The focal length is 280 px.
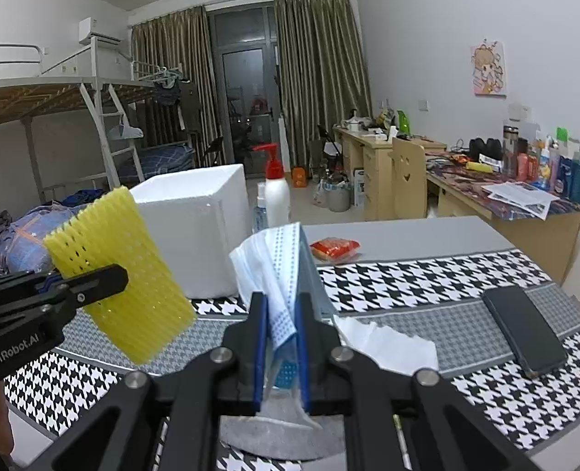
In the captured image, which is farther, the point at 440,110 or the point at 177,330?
the point at 440,110

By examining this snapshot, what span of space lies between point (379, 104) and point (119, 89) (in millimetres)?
2908

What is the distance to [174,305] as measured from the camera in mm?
196

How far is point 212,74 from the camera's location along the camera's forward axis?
330.2 cm

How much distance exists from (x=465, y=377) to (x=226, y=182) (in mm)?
380

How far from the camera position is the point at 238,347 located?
8.5 cm

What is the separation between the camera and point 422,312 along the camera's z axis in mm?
331

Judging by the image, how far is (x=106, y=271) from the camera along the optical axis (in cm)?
14.9

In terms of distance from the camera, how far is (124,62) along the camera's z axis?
3013 millimetres

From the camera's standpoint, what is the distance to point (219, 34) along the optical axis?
3186 millimetres

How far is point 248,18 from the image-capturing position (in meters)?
3.091

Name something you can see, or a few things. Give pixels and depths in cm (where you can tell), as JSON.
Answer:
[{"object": "white foam box", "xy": [197, 228], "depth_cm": 33.9}, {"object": "dark phone", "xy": [525, 330]}, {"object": "red packet", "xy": [335, 246], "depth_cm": 46.7}]

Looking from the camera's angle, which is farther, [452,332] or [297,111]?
[297,111]

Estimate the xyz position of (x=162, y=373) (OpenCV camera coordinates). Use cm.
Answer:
(-14.3, 15.9, 27.0)

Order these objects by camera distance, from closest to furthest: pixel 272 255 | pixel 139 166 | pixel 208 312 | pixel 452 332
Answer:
pixel 272 255 → pixel 452 332 → pixel 208 312 → pixel 139 166

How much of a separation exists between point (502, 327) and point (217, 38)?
14.305 feet

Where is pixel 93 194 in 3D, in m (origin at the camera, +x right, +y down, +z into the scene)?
(-1.423, -0.292, 1.666)

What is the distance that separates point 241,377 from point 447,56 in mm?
2109
